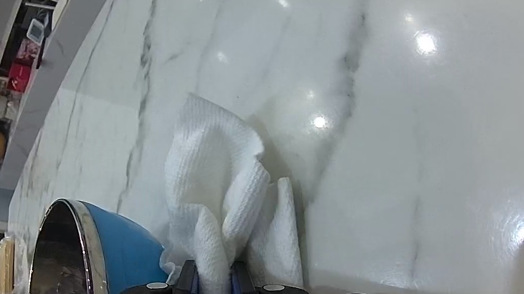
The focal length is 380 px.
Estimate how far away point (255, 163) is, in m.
0.14
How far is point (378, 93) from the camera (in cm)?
12.3
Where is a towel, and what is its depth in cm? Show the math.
Location: (226, 208)
Endpoints: (168, 234), (297, 234)
Span in the image = 297 − 168 = 129 px
Physical span ≈ 4.8 cm
Depth = focal length × physical span / span in the image = 380 × 4.8 / 129 = 14.1 cm
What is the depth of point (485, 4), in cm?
9.0
